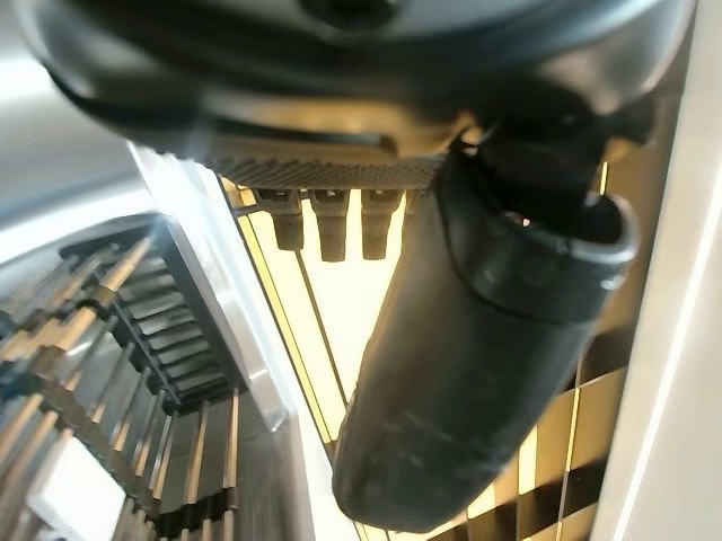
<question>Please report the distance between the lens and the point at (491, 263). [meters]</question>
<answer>about 0.052 meters</answer>
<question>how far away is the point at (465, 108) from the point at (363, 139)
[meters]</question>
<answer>about 0.016 meters</answer>
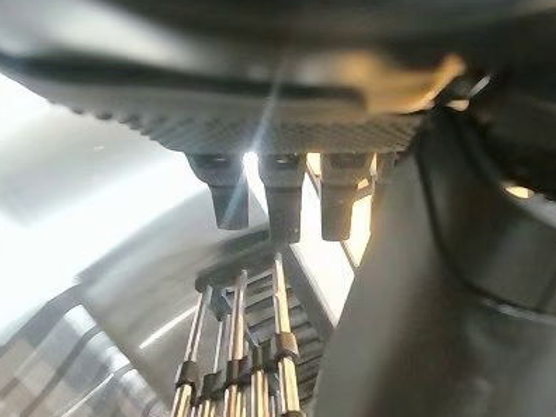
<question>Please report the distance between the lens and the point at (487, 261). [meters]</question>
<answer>about 0.048 meters</answer>
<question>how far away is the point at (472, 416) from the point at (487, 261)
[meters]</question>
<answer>about 0.023 meters</answer>
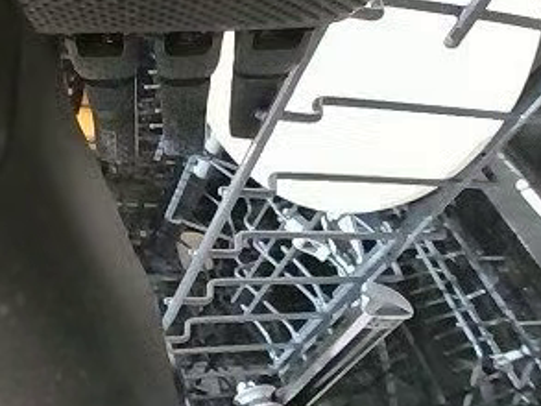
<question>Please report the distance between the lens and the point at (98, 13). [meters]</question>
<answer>about 0.073 meters</answer>
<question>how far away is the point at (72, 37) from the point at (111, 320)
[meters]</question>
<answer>about 0.077 meters</answer>
